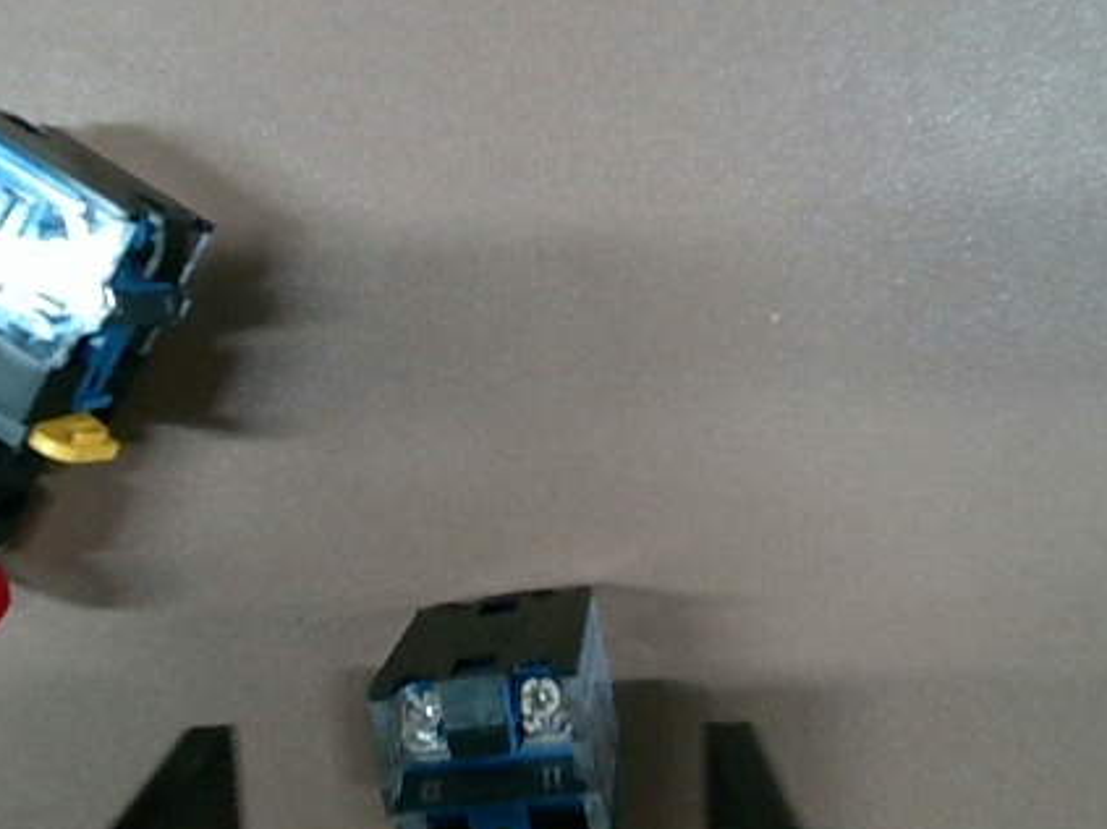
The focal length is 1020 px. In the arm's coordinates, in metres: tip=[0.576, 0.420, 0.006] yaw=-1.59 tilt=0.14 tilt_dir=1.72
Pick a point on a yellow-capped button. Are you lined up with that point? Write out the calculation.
Yellow-capped button: pixel (509, 780)
Going straight down, the gripper lands at: (470, 759)
Gap right in the picture ≈ 0.010 m
Gap up in the picture ≈ 0.011 m (measured in the arm's xy plane; from this camera angle, the point appears below the landing spot)
Picture right, in the arm's axes = (cos(yaw), sin(yaw)) = (cos(-1.59), sin(-1.59)) = (-0.019, -1.000)
Picture up, in the arm's axes = (-sin(yaw), cos(yaw)) = (1.000, -0.019)
Move = gap right × picture right + gap up × picture up = 0.010 × (-0.019, -1.000) + 0.011 × (1.000, -0.019) = (0.011, -0.010) m
Goal = tip + move = (0.576, 0.420) + (0.011, -0.010) = (0.587, 0.410) m
Distance to move = √(0.011² + (-0.010)²) = 0.015 m
Lined up (within 0.02 m)? 0.015 < 0.02, so yes
